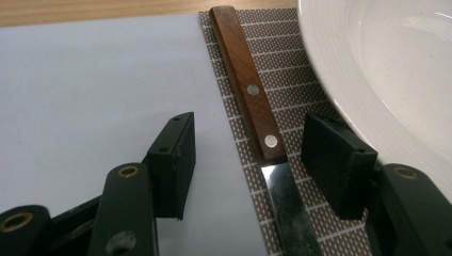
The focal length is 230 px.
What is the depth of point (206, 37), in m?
0.141
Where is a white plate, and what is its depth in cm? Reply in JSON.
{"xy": [378, 44], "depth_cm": 14.3}
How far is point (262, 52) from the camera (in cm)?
14.1
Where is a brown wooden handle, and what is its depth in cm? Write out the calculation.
Location: (238, 58)
Edge pixels: (234, 89), (260, 80)
Size in the image = √((260 - 234)² + (89 - 80)²) = 28 px
Physical size ≈ 1.5 cm
Distance = focal length · physical size / size in the image = 230 · 1.5 / 28 = 12.3 cm
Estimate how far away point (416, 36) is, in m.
0.150
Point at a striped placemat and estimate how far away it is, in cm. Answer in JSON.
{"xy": [296, 97], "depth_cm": 13.0}
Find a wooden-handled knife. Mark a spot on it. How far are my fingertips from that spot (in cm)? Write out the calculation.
Where the fingertips would meet: pixel (246, 132), depth ≈ 11.2 cm
Wooden-handled knife: pixel (296, 235), depth ≈ 9.7 cm
Ahead = object depth - fingertip depth = 9.7 - 11.2 = -1.5 cm
Right of the fingertips ≈ 2.0 cm
Down from the fingertips ≈ 4.3 cm
Straight-line distance = √(ahead² + right² + down²) = √((-1.5)² + 2.0² + 4.3²) = 5.0 cm
